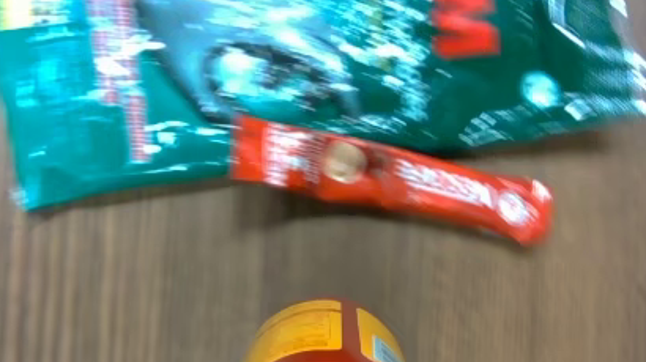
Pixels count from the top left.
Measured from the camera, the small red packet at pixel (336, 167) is 23.0 cm away.
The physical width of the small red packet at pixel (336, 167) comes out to 2.8 cm.
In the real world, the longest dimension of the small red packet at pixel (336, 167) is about 15.0 cm.
